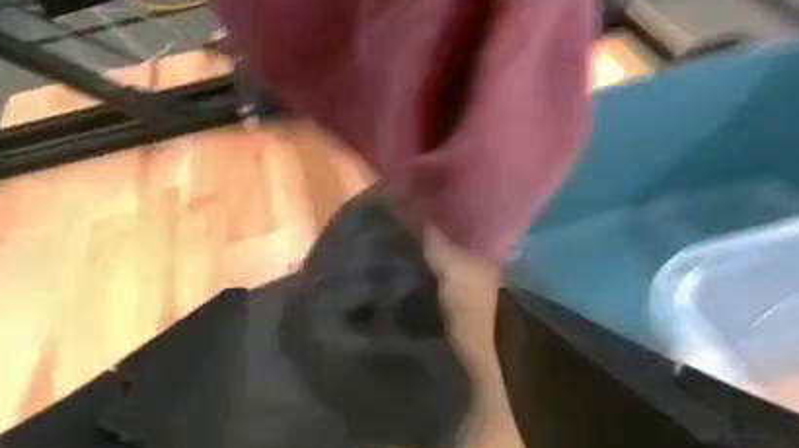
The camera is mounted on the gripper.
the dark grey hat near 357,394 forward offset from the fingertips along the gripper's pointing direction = 22.8 centimeters
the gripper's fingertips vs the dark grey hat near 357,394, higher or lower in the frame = higher
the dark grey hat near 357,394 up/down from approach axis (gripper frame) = 19.2 centimeters down
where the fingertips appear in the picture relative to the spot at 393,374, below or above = above
